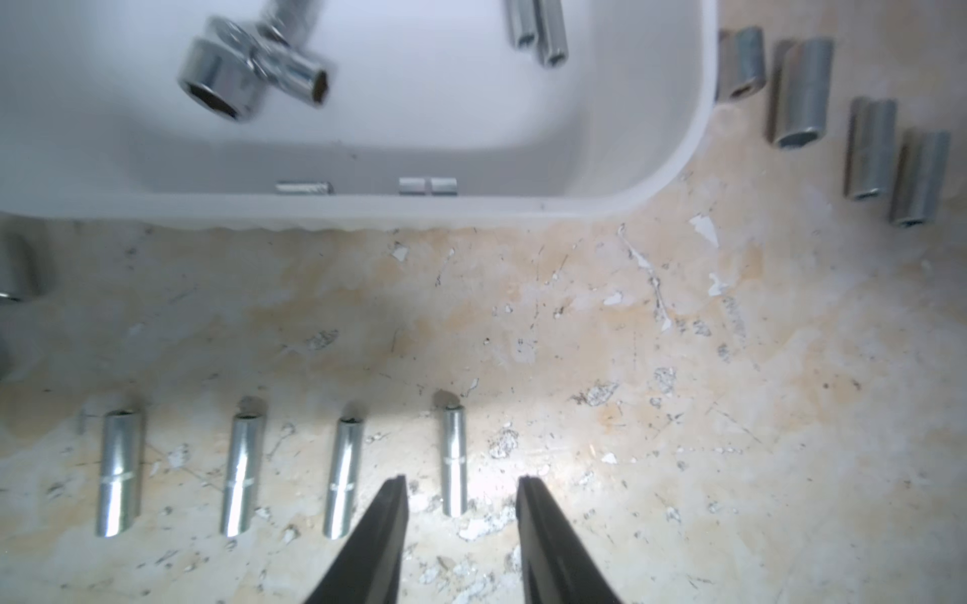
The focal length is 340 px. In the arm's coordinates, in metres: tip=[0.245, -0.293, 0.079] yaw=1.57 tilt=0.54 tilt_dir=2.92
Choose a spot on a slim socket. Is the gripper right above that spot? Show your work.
Slim socket: at (344, 474)
Where the gripper would land: (453, 426)
Error right in the picture ≈ -0.049 m
Error up in the picture ≈ -0.018 m
Picture right, in the arm's axes = (cos(yaw), sin(yaw)) = (cos(1.57), sin(1.57)) = (0.001, 1.000)
Picture up, in the arm's axes = (-sin(yaw), cos(yaw)) = (-1.000, 0.001)
Move = error right · picture right + error up · picture up = -0.049 · (0.001, 1.000) + (-0.018) · (-1.000, 0.001) = (0.018, -0.049) m
New position = tip + move = (0.245, -0.293) + (0.018, -0.049) = (0.263, -0.342) m
Length of the move = √(0.018² + (-0.049)²) = 0.052 m
Lined up (within 0.02 m)? 0.052 ≥ 0.02, so no
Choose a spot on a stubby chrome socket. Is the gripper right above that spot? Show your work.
Stubby chrome socket: at (246, 422)
Where the gripper would land: (453, 426)
Error right in the picture ≈ -0.089 m
Error up in the picture ≈ 0.006 m
Picture right, in the arm's axes = (cos(yaw), sin(yaw)) = (cos(1.57), sin(1.57)) = (0.001, 1.000)
Picture up, in the arm's axes = (-sin(yaw), cos(yaw)) = (-1.000, 0.001)
Move = error right · picture right + error up · picture up = -0.089 · (0.001, 1.000) + 0.006 · (-1.000, 0.001) = (-0.006, -0.089) m
New position = tip + move = (0.245, -0.293) + (-0.006, -0.089) = (0.239, -0.382) m
Length of the move = √((-0.006)² + (-0.089)²) = 0.089 m
Lined up (within 0.02 m)? 0.089 ≥ 0.02, so no
